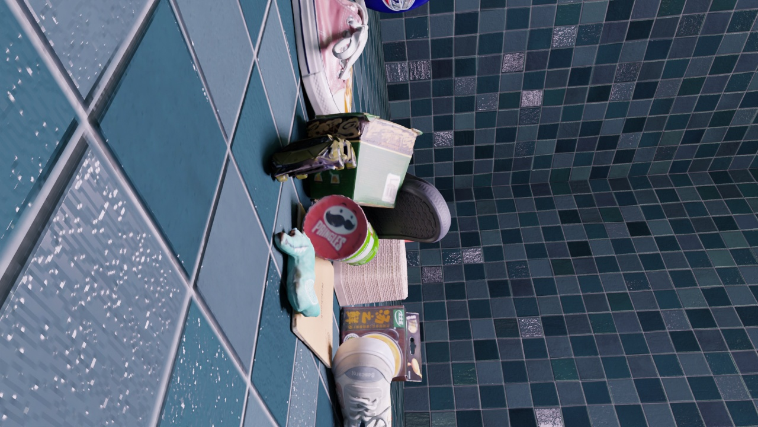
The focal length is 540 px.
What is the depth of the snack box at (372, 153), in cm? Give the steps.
Opposite edges: (306, 132), (422, 132)
True size ~ 14.6 cm
Size in the image = 422 - 306 = 116 px
Depth = focal length * true size / size in the image = 540 * 14.6 / 116 = 68.0 cm
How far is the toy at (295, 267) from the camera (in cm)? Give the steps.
Opposite edges: (291, 229), (312, 317)
True size ~ 9.1 cm
Size in the image = sqrt((312 - 291)**2 + (317 - 229)**2) = 90 px
Depth = focal length * true size / size in the image = 540 * 9.1 / 90 = 54.6 cm
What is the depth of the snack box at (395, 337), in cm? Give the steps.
Opposite edges: (340, 343), (421, 343)
True size ~ 12.8 cm
Size in the image = 421 - 340 = 81 px
Depth = focal length * true size / size in the image = 540 * 12.8 / 81 = 85.3 cm
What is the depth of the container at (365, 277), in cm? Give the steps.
Opposite edges: (333, 272), (407, 272)
True size ~ 11.7 cm
Size in the image = 407 - 333 = 74 px
Depth = focal length * true size / size in the image = 540 * 11.7 / 74 = 85.4 cm
